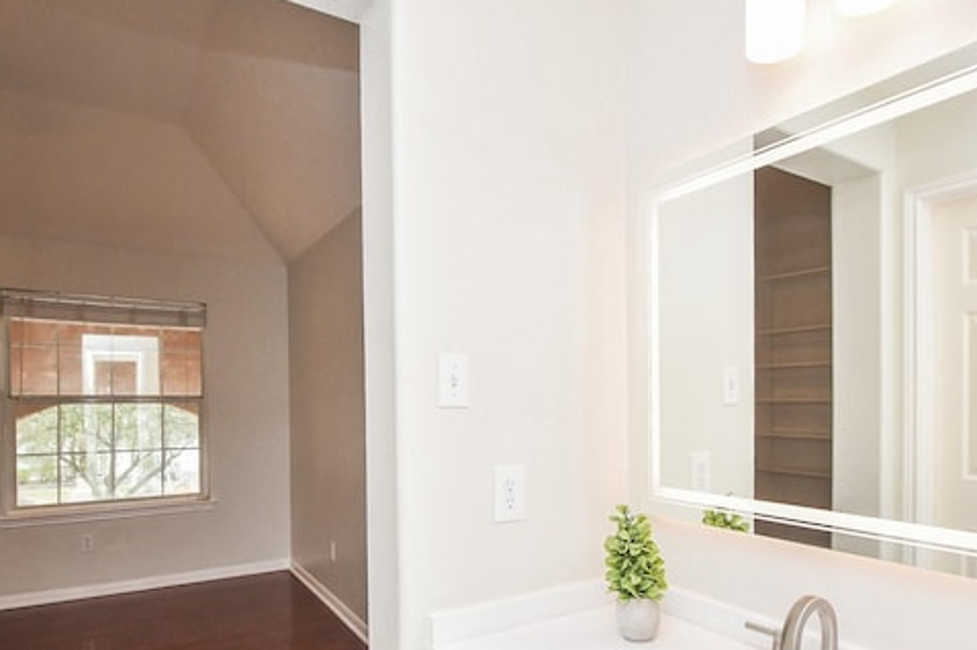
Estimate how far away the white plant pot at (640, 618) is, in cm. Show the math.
Endpoints: (616, 620), (660, 620)
Actual span: about 9.4 cm
Apparent span = 660 - 616 = 44 px
Focal length: about 640 px
Distance = focal length * actual span / apparent span = 640 * 9.4 / 44 = 136.7 cm
